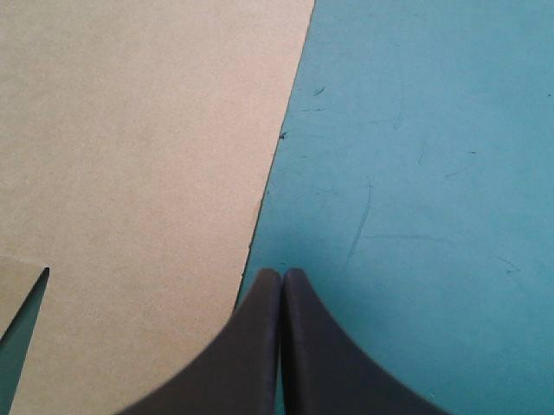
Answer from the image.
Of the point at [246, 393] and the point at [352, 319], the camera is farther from the point at [352, 319].
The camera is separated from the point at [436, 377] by 215 mm.
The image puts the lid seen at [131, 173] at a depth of 235 mm.
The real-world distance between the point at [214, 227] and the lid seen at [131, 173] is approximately 55 mm.
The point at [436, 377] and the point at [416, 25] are 187 mm apart.
